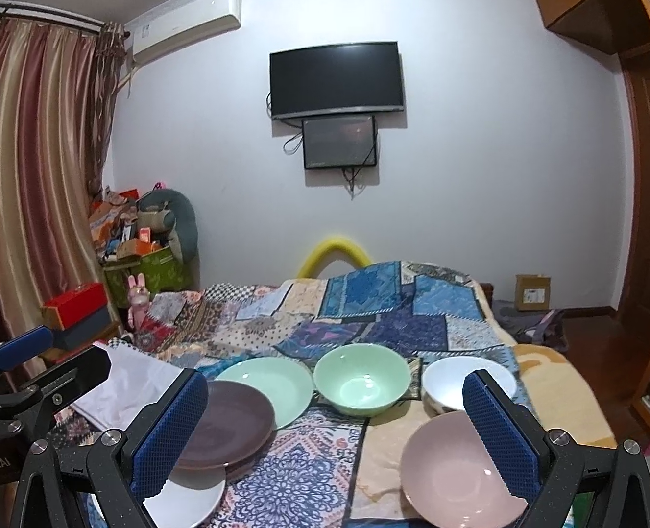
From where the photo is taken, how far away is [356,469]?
29.2cm

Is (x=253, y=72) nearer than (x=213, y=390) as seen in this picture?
No

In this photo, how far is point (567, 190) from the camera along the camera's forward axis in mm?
1438

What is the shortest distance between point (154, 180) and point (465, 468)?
2257 mm

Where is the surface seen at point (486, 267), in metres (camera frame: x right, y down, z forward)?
(0.987, 0.007, 1.670)

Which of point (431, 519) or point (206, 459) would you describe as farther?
point (206, 459)

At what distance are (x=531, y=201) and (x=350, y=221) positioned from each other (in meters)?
1.14

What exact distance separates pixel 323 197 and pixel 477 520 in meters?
1.67

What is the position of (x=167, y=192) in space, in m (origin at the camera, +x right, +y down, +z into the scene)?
(-1.025, -0.482, 1.757)

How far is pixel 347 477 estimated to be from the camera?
0.929 ft

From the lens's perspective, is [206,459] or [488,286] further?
[488,286]

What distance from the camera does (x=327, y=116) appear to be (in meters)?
1.54

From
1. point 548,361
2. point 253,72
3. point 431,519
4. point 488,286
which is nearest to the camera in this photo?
point 431,519

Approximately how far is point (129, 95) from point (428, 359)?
2573 millimetres

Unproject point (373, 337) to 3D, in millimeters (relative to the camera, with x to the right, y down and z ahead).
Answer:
(107, 161, 646)

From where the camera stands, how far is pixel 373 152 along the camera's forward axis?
5.063 ft

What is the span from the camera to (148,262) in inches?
59.37

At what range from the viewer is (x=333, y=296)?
3.241 feet

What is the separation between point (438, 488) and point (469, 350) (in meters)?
0.37

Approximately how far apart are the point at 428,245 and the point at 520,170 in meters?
0.76

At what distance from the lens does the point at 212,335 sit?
1045mm

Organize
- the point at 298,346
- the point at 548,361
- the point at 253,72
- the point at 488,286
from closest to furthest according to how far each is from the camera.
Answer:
the point at 548,361, the point at 298,346, the point at 488,286, the point at 253,72

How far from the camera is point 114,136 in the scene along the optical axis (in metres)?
1.81
